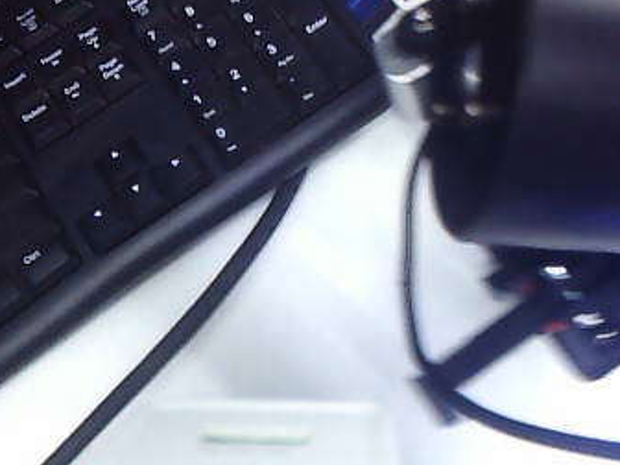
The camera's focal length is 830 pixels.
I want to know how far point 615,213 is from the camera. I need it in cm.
Point 615,213 sits about 14.2 cm away.
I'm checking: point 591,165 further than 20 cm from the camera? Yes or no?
no
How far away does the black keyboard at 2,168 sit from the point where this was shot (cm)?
I'd estimate 36.2 cm.
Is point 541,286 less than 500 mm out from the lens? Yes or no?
yes
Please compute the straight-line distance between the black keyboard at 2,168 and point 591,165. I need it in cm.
The distance is about 28.7 cm.
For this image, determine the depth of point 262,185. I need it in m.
It's 0.354 m away.
